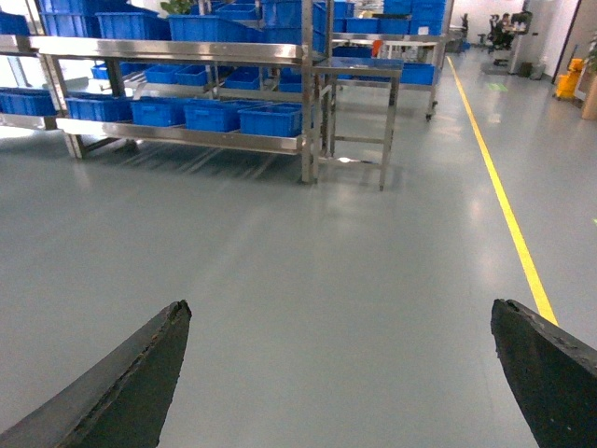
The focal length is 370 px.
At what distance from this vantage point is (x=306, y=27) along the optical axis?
2143mm

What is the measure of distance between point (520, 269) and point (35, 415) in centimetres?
205.3

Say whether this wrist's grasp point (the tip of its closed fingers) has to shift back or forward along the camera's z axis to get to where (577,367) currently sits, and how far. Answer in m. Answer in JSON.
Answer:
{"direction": "back", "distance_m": 0.027}

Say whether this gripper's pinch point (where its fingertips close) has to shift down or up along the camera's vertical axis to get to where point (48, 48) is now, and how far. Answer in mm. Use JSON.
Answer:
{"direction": "up", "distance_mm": 1282}

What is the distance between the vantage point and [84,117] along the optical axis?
269.4cm

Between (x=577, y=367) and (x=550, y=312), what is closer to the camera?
(x=577, y=367)

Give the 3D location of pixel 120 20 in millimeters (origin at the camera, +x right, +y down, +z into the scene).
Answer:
(-1154, -1340, 2336)

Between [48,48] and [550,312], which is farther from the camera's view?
[48,48]

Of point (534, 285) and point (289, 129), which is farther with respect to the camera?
point (289, 129)

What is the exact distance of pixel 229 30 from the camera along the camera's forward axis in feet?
7.760

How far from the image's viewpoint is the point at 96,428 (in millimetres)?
62

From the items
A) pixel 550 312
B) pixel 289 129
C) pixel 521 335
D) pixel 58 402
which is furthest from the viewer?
pixel 289 129

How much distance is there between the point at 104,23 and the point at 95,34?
0.616 feet

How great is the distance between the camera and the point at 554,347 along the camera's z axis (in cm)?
8.0

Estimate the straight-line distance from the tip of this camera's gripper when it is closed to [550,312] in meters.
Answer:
1.788

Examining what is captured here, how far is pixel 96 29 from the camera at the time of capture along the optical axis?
2.514 m

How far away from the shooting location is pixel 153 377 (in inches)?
3.14

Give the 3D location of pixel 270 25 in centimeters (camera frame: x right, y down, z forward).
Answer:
(-23.4, -140.5, 251.8)

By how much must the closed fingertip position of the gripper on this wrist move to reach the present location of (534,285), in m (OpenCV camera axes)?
(1.041, 0.215, 1.598)

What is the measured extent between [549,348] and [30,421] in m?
0.099

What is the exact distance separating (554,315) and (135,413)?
1.823 meters

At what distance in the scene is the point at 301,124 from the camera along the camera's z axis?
2581 millimetres

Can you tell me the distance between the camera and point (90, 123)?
268.0cm

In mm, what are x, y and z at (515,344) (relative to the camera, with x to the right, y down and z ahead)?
(51, 27, 90)

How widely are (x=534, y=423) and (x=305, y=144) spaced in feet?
8.153

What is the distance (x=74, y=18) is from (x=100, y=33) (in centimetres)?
15.9

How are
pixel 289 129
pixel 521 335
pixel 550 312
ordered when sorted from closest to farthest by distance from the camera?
pixel 521 335, pixel 550 312, pixel 289 129
